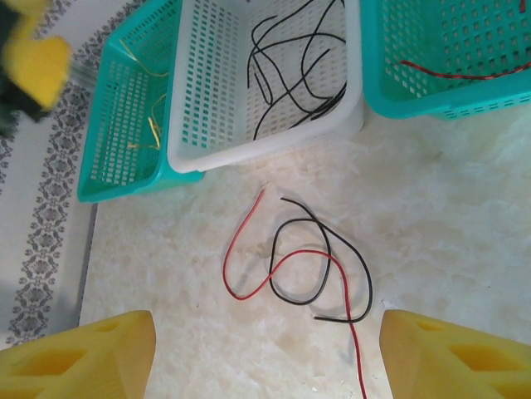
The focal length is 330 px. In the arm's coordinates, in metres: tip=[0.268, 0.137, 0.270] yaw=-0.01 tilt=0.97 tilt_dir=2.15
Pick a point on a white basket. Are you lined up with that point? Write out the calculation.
White basket: pixel (216, 112)
Spot straight below the gripper: (449, 310)
Gap right in the image ≈ -0.254 m
Gap up in the image ≈ 0.275 m
Image right, in the arm's axes = (cos(yaw), sin(yaw)) = (cos(-0.01), sin(-0.01)) = (1.000, -0.010)
Image up, in the arm's axes = (-sin(yaw), cos(yaw)) = (0.010, 1.000)
Move = gap right × image right + gap up × image up = -0.254 × (1.000, -0.010) + 0.275 × (0.010, 1.000) = (-0.251, 0.278) m
New position = tip + move = (0.268, 0.137) + (-0.251, 0.278) = (0.017, 0.415) m
Length of the move = √((-0.251)² + 0.278²) = 0.375 m
Lined up (within 0.02 m)? 0.375 ≥ 0.02, so no
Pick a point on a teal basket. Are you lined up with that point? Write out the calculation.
Teal basket: pixel (449, 36)
Spot straight below the gripper: (449, 310)
Gap right in the image ≈ 0.044 m
Gap up in the image ≈ 0.266 m
Image right, in the arm's axes = (cos(yaw), sin(yaw)) = (cos(-0.01), sin(-0.01)) = (1.000, -0.010)
Image up, in the arm's axes = (-sin(yaw), cos(yaw)) = (0.010, 1.000)
Move = gap right × image right + gap up × image up = 0.044 × (1.000, -0.010) + 0.266 × (0.010, 1.000) = (0.047, 0.266) m
New position = tip + move = (0.268, 0.137) + (0.047, 0.266) = (0.315, 0.403) m
Length of the move = √(0.047² + 0.266²) = 0.270 m
Lined up (within 0.02 m)? 0.270 ≥ 0.02, so no
